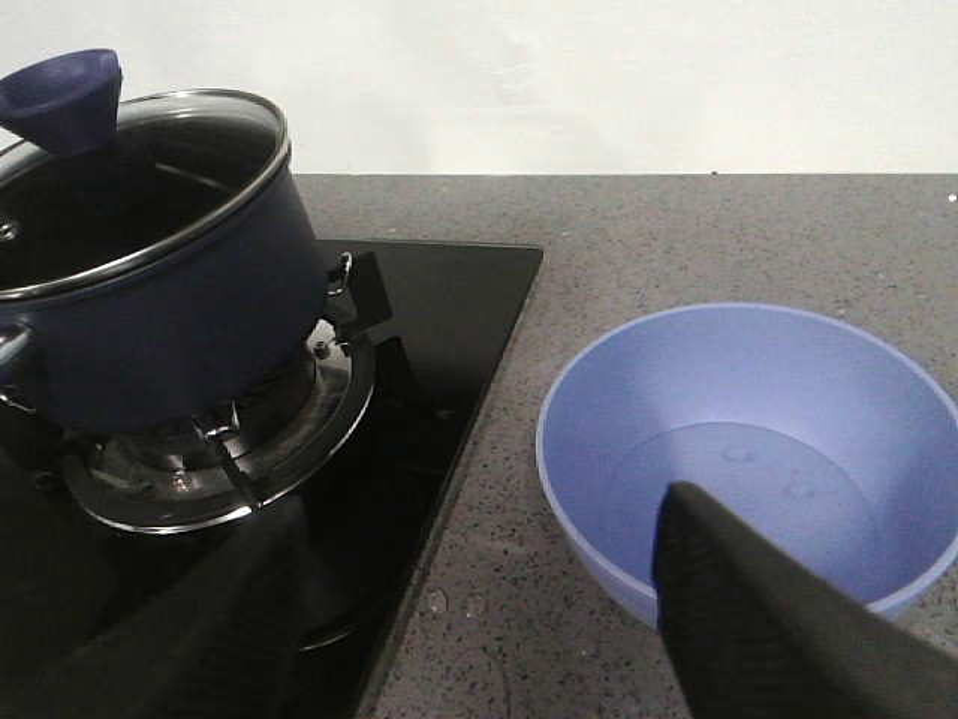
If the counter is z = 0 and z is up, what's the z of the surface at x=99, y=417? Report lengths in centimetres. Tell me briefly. Its height is 8.0 cm.
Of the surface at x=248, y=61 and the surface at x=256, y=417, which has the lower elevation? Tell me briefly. The surface at x=256, y=417 is lower.
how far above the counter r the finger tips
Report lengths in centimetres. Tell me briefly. The tips are 18.4 cm up.
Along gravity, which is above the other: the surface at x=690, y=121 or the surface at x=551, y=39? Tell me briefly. It's the surface at x=551, y=39.
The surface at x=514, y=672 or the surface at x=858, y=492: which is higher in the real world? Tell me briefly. It's the surface at x=858, y=492.
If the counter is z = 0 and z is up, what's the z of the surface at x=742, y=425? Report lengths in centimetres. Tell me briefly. Its height is 1.8 cm.
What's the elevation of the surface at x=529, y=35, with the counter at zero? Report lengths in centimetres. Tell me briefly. Its height is 9.9 cm.
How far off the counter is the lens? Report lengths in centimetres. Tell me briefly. It's 28.5 cm up.
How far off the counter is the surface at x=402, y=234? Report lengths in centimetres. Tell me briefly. Its height is 0.0 cm.
